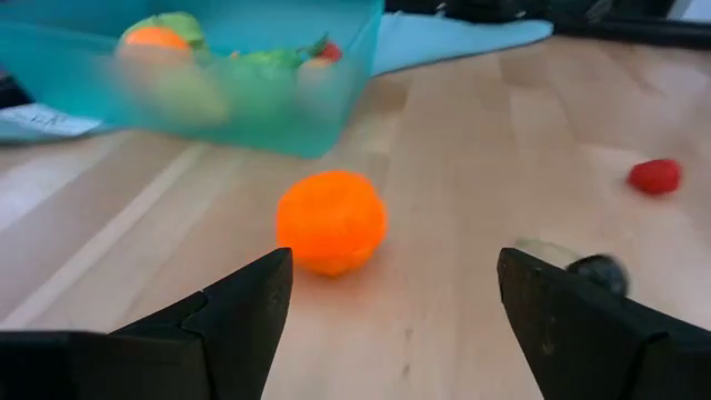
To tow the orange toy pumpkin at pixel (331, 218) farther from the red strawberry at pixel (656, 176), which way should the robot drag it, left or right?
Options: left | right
left
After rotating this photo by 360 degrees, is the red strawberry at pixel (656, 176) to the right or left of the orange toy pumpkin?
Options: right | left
right
